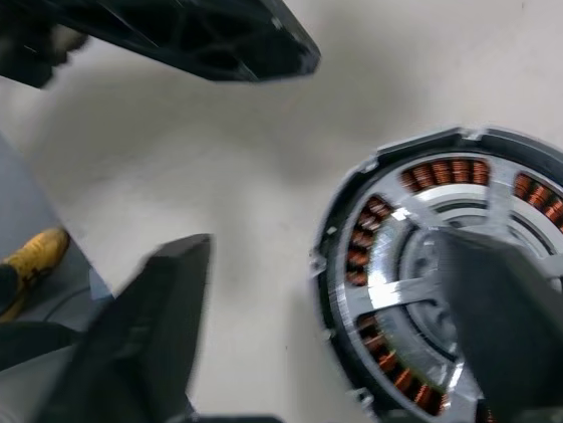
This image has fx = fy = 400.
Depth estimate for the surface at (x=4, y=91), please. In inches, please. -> I'd estimate 7.5 in.
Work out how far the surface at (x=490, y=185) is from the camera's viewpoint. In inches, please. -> 4.4 in.
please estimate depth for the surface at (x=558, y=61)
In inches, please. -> Its depth is about 6.1 in.
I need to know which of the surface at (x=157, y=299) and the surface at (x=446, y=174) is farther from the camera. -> Farther: the surface at (x=446, y=174)
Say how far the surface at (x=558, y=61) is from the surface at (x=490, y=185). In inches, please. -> Looks like 3.3 in.
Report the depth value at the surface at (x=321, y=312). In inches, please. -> 4.3 in from the camera.
